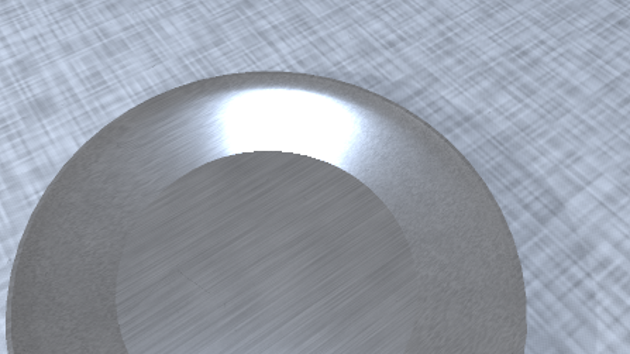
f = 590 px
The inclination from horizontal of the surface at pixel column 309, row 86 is 33°.
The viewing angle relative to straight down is 33°.
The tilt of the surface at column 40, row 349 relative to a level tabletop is 26°.
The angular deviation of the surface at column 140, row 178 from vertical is 70°.
